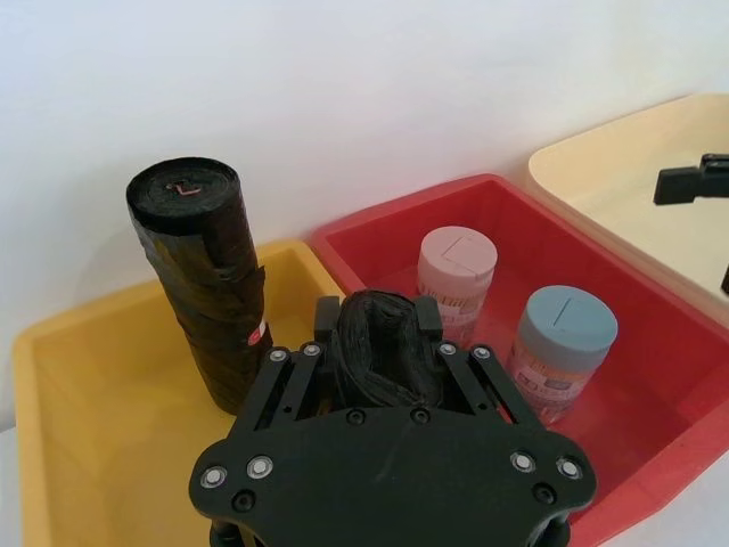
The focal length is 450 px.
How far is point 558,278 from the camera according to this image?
0.361 m

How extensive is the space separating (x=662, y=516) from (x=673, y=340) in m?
0.109

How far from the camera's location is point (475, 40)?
31.6 centimetres

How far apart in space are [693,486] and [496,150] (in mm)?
287

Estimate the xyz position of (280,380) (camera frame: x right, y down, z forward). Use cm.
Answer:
(-2.5, 3.2, 13.7)

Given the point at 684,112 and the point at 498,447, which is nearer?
the point at 498,447

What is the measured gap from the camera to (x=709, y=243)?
1.503ft

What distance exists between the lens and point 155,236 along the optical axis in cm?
18.0

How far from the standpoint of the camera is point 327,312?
0.159m

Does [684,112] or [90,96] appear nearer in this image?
[90,96]

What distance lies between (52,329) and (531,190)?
0.368 m

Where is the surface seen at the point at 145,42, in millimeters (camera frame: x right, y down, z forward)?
(-98, -105, 200)

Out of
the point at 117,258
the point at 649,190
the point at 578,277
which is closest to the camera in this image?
the point at 117,258

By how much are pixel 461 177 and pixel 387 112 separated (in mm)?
116

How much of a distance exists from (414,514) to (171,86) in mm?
216

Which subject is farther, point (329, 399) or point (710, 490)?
point (710, 490)

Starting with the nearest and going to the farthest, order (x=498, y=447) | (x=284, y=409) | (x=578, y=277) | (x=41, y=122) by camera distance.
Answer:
(x=498, y=447), (x=284, y=409), (x=41, y=122), (x=578, y=277)

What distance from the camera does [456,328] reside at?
1.045 ft

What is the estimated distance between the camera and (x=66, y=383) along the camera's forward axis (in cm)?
27.3

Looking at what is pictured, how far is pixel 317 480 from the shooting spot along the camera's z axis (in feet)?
0.305

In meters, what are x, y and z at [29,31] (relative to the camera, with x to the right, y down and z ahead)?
(-0.132, -0.096, 0.175)

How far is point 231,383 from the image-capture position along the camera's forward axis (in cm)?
26.8

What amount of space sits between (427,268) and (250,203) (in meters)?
0.122
